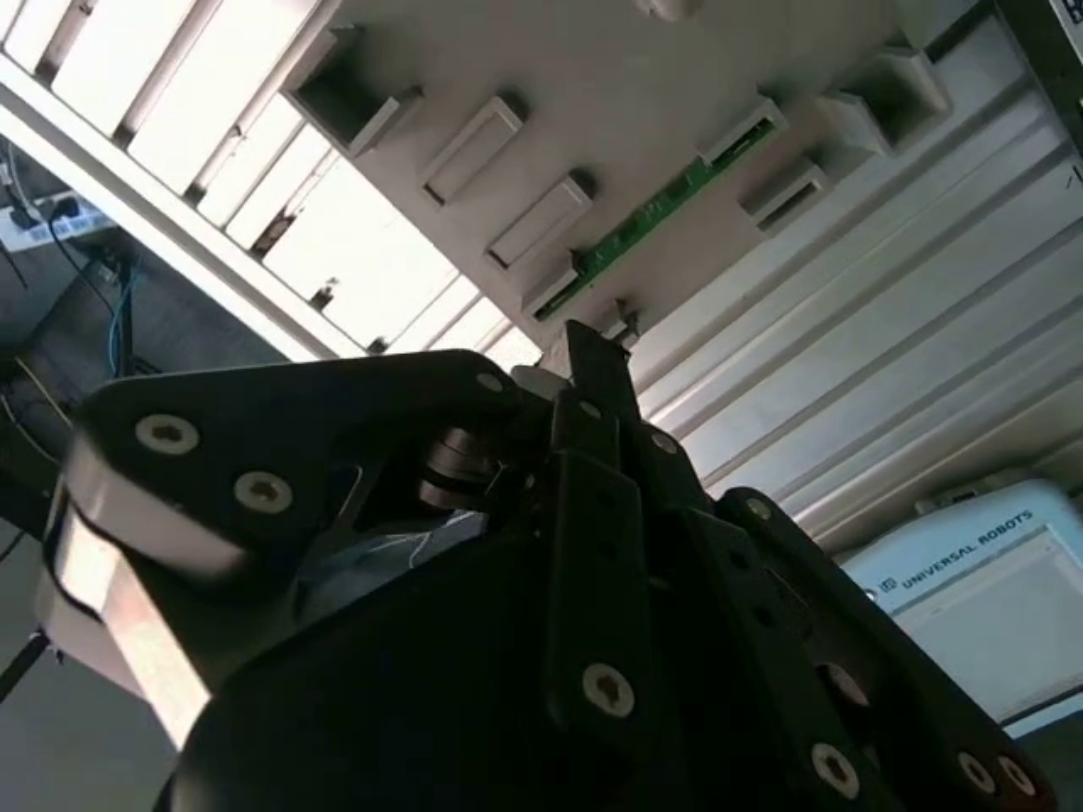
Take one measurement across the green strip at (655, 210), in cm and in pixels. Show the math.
True size ≈ 10.7 cm
Edge pixels: (577, 274), (769, 119)
Size in pixels = √((769 - 577)² + (274 - 119)²) = 247 px
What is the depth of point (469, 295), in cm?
35.8
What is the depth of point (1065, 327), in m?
0.352
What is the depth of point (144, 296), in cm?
125.6
